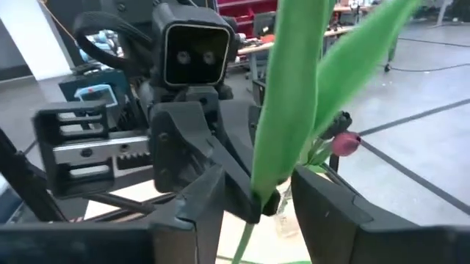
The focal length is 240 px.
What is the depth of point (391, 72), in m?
3.61
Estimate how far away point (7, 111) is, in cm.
398.4
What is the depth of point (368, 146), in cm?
217.8
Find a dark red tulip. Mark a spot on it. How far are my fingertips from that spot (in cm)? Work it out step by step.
Where the fingertips would meet: at (259, 174), depth ≈ 10.9 cm
Dark red tulip: at (346, 140), depth ≈ 35.1 cm
Ahead = object depth - fingertip depth = 35.1 - 10.9 = 24.2 cm
Right of the fingertips ≈ 15.4 cm
Down from the fingertips ≈ -0.8 cm
Straight-line distance = √(ahead² + right² + down²) = √(24.2² + 15.4² + (-0.8)²) = 28.7 cm
